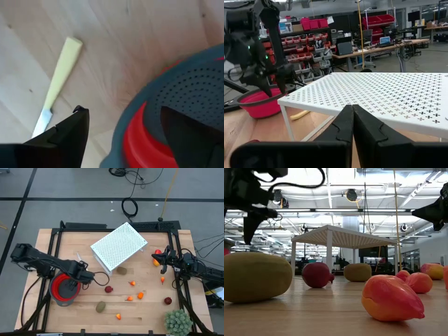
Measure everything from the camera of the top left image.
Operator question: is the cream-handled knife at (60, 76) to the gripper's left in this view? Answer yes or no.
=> Yes
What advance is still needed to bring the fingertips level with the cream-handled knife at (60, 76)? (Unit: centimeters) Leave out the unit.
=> 8.5
